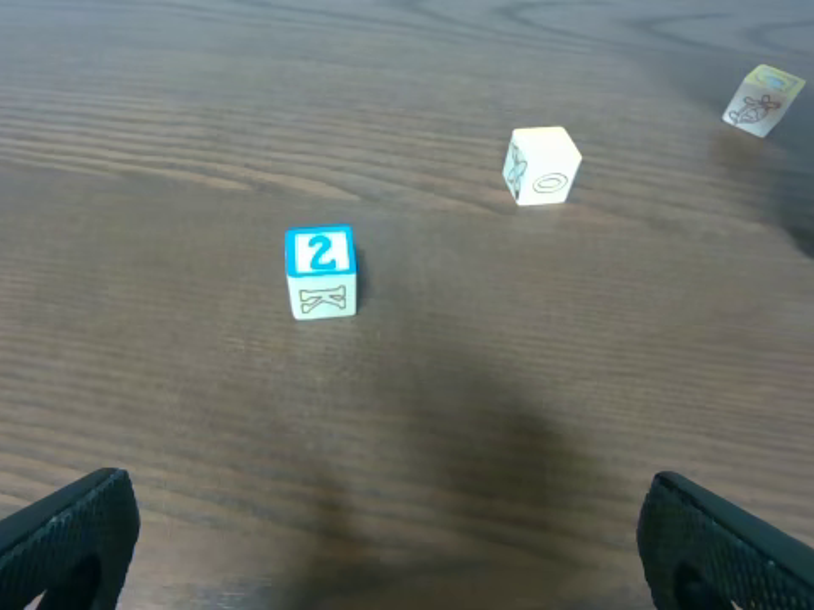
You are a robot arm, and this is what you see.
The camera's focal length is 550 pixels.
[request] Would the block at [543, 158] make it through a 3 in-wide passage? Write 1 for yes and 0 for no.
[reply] 1
